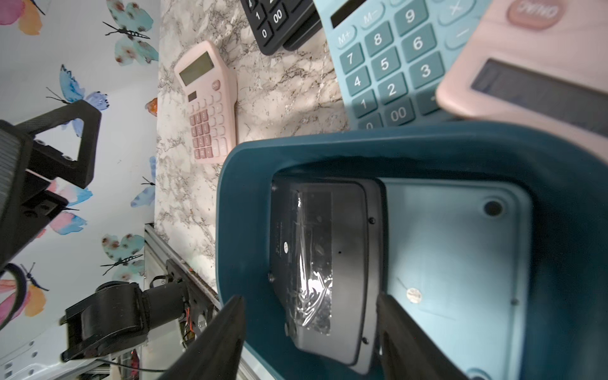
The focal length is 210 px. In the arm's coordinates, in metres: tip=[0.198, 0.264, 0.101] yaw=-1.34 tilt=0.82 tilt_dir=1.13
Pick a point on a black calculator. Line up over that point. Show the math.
Black calculator: at (328, 250)
Where the gripper would land: (355, 277)
Gap right in the picture ≈ -0.019 m
Gap up in the picture ≈ 0.013 m
Picture right, in the arm's axes = (cos(yaw), sin(yaw)) = (cos(-1.34), sin(-1.34)) = (0.229, -0.973)
Picture up, in the arm's axes = (-sin(yaw), cos(yaw)) = (0.973, 0.229)
Move = gap right × picture right + gap up × picture up = -0.019 × (0.229, -0.973) + 0.013 × (0.973, 0.229) = (0.008, 0.021) m
Goal = tip + move = (0.198, 0.264) + (0.008, 0.021) = (0.206, 0.285) m
Length of the move = √(0.008² + 0.021²) = 0.022 m
Lined up before the move (within 0.02 m)? 0.022 ≥ 0.02, so no
